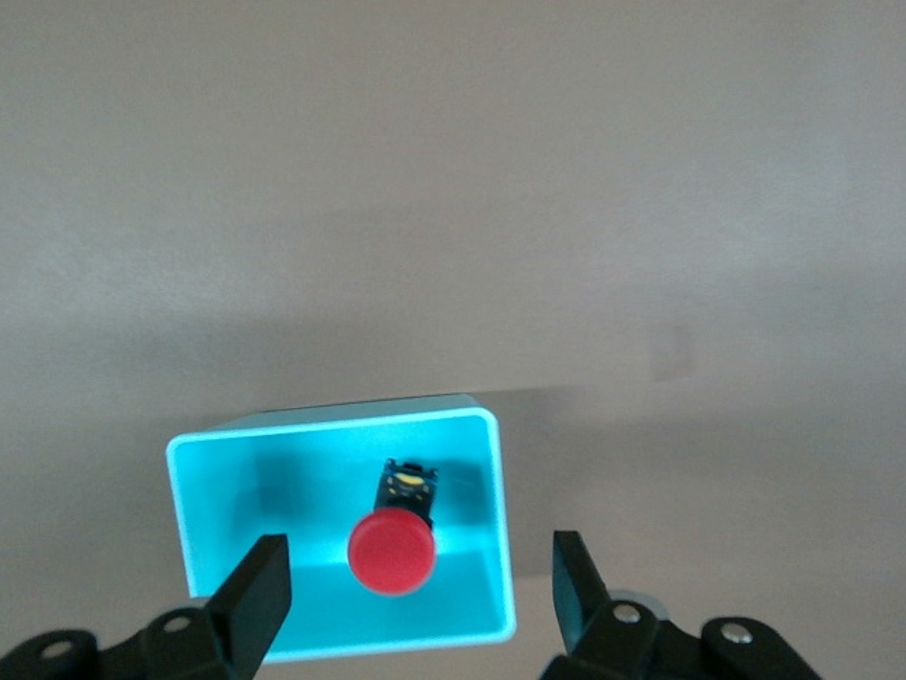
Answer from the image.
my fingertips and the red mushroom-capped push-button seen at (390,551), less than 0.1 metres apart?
Yes
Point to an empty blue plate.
Not in this picture
